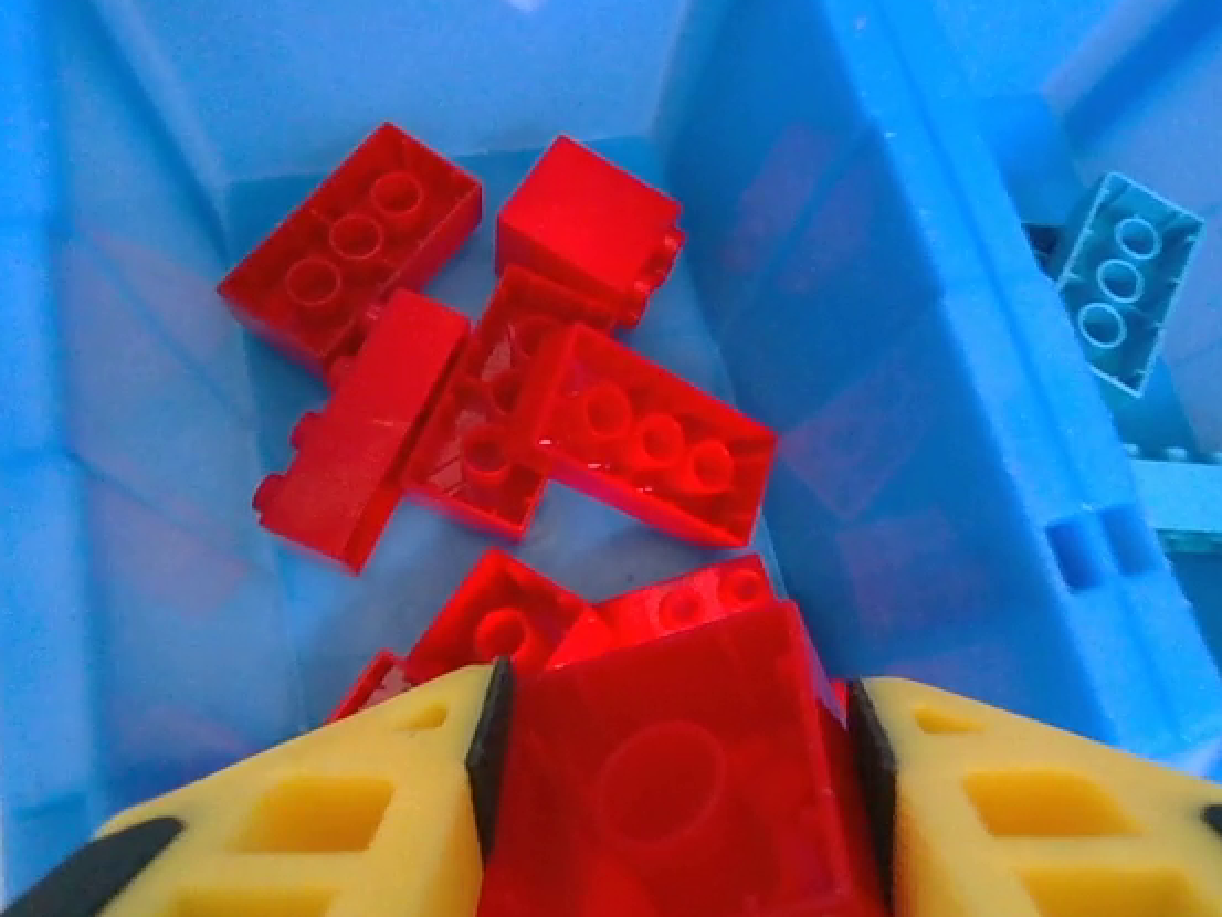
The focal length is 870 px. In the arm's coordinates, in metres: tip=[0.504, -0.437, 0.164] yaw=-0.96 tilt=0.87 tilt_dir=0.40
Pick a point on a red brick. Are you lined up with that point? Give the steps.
Red brick: pixel (672, 789)
Spot straight below the gripper: (691, 721)
Error right in the picture ~ -0.005 m
Error up in the picture ~ -0.007 m
Picture right, in the arm's axes = (cos(yaw), sin(yaw)) = (cos(-0.96), sin(-0.96)) = (0.574, -0.819)
Picture up, in the arm's axes = (-sin(yaw), cos(yaw)) = (0.819, 0.574)
Move = error right * picture right + error up * picture up = -0.005 * (0.574, -0.819) + (-0.007) * (0.819, 0.574) = (-0.009, 0.000) m
Target = tip + move = (0.504, -0.437) + (-0.009, 0.000) = (0.495, -0.437) m
Distance to move = sqrt((-0.009)**2 + 0.000**2) = 0.009 m
Lined up (within 0.02 m)? 0.009 < 0.02, so yes
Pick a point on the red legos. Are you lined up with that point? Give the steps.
Red legos: pixel (635, 434)
Spot straight below the gripper: (691, 721)
Error right in the picture ~ 0.011 m (measured parallel to the ground, though from here the point appears left of the landing spot)
Error up in the picture ~ 0.068 m
Picture right, in the arm's axes = (cos(yaw), sin(yaw)) = (cos(-0.96), sin(-0.96)) = (0.574, -0.819)
Picture up, in the arm's axes = (-sin(yaw), cos(yaw)) = (0.819, 0.574)
Move = error right * picture right + error up * picture up = 0.011 * (0.574, -0.819) + 0.068 * (0.819, 0.574) = (0.062, 0.030) m
Target = tip + move = (0.504, -0.437) + (0.062, 0.030) = (0.566, -0.407) m
Distance to move = sqrt(0.062**2 + 0.030**2) = 0.069 m
Lined up (within 0.02 m)? 0.069 >= 0.02, so no
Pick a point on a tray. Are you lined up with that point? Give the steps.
Tray: pixel (834, 268)
Spot straight below the gripper: (691, 721)
Error right in the picture ~ 0.044 m
Error up in the picture ~ 0.091 m
Picture right, in the arm's axes = (cos(yaw), sin(yaw)) = (cos(-0.96), sin(-0.96)) = (0.574, -0.819)
Picture up, in the arm's axes = (-sin(yaw), cos(yaw)) = (0.819, 0.574)
Move = error right * picture right + error up * picture up = 0.044 * (0.574, -0.819) + 0.091 * (0.819, 0.574) = (0.100, 0.016) m
Target = tip + move = (0.504, -0.437) + (0.100, 0.016) = (0.604, -0.421) m
Distance to move = sqrt(0.100**2 + 0.016**2) = 0.101 m
Lined up (within 0.02 m)? 0.101 >= 0.02, so no
